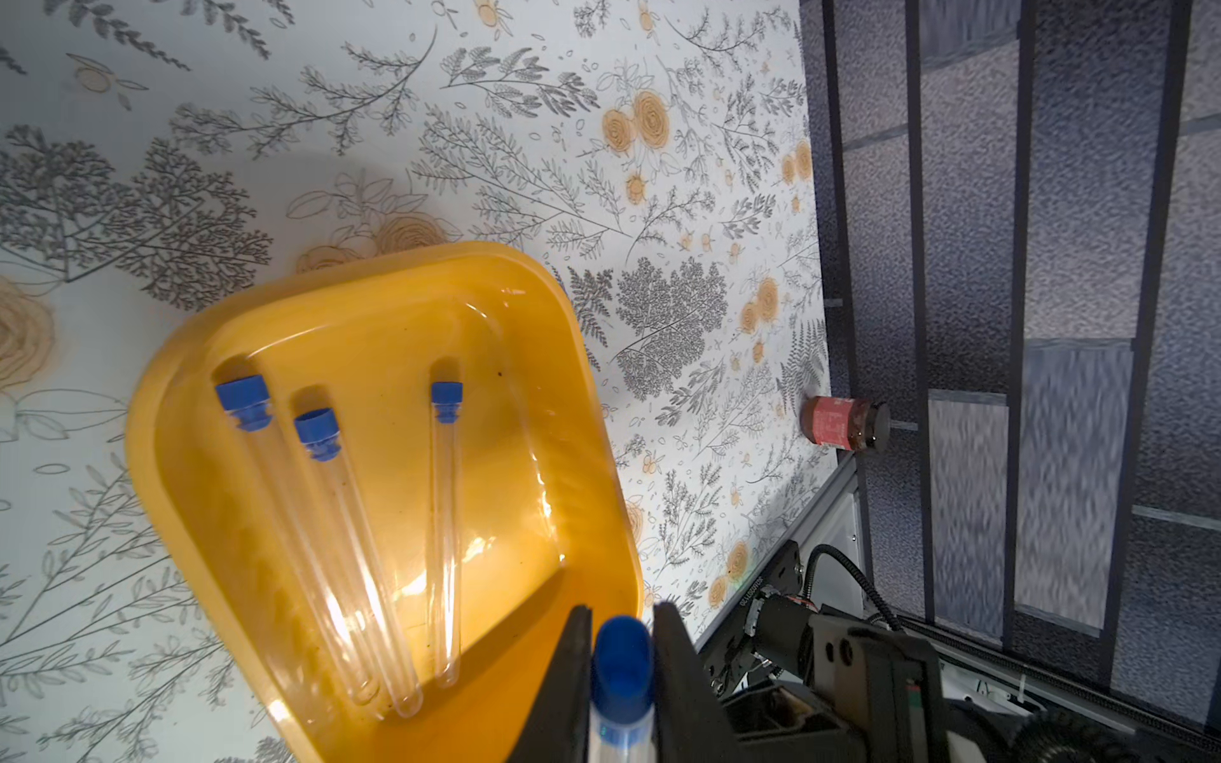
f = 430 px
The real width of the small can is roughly 2 inches.
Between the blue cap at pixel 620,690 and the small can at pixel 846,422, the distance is 19 inches.
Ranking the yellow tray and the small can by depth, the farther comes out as the small can.
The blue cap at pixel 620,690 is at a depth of 3 inches.
